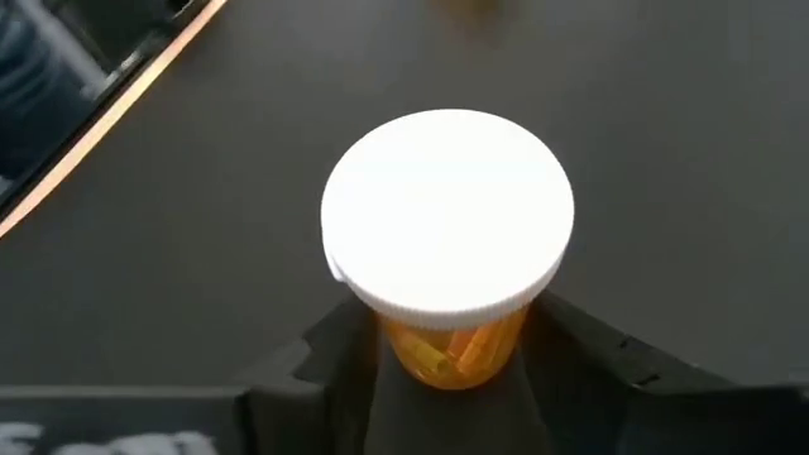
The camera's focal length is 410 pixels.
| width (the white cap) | 45 millimeters |
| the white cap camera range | 75 millimeters |
